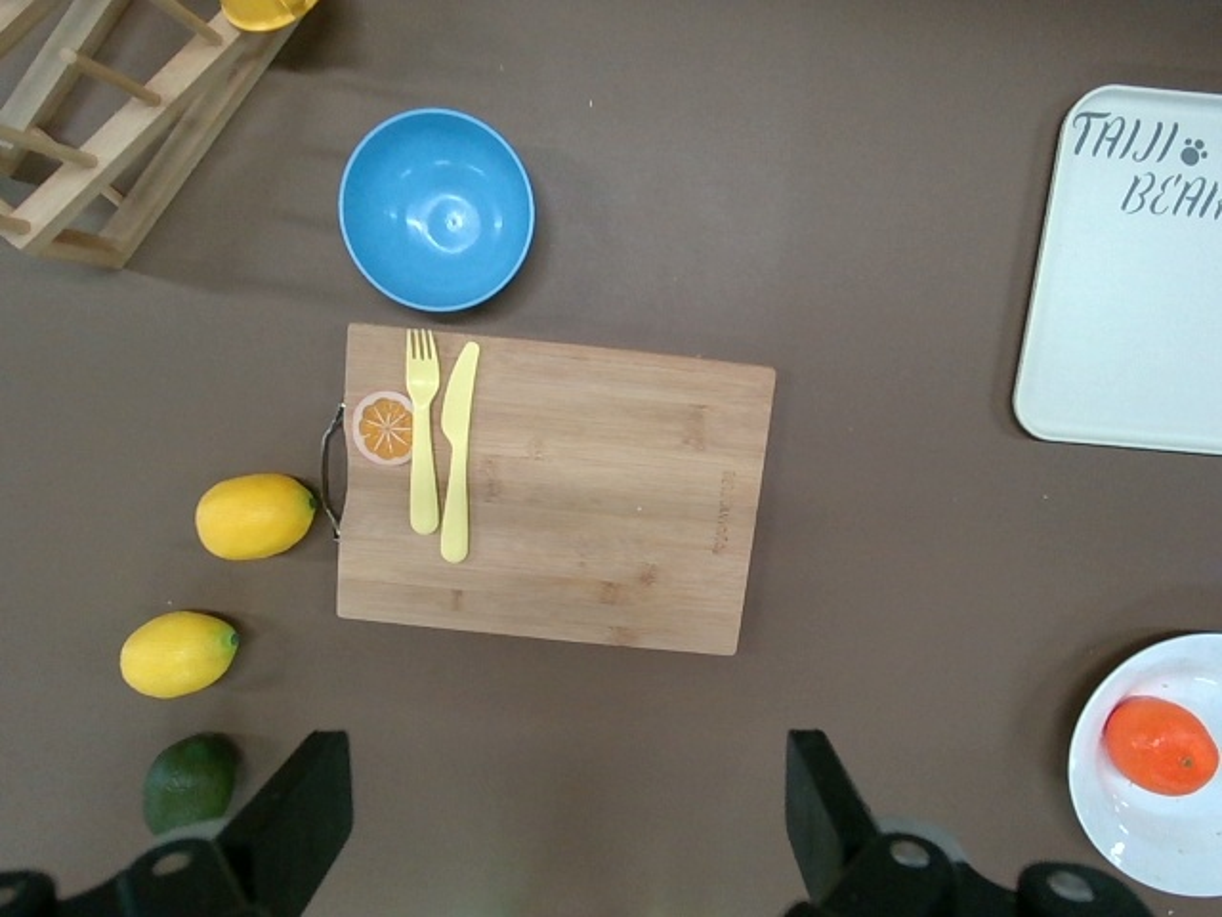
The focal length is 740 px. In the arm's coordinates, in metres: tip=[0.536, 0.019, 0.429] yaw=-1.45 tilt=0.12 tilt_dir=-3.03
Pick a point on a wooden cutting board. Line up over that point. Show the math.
Wooden cutting board: pixel (617, 459)
Where the gripper would land: (604, 433)
Error right in the image ≈ 0.010 m
Error up in the image ≈ -0.020 m
Image right, in the arm's axes = (cos(yaw), sin(yaw)) = (cos(-1.45), sin(-1.45)) = (0.121, -0.993)
Image up, in the arm's axes = (-sin(yaw), cos(yaw)) = (0.993, 0.121)
Move = error right × image right + error up × image up = 0.010 × (0.121, -0.993) + (-0.020) × (0.993, 0.121) = (-0.019, -0.012) m
Target = tip + move = (0.536, 0.019) + (-0.019, -0.012) = (0.517, 0.007) m
Distance to move = √((-0.019)² + (-0.012)²) = 0.022 m
Lined up already (within 0.02 m)? 0.022 ≥ 0.02, so no
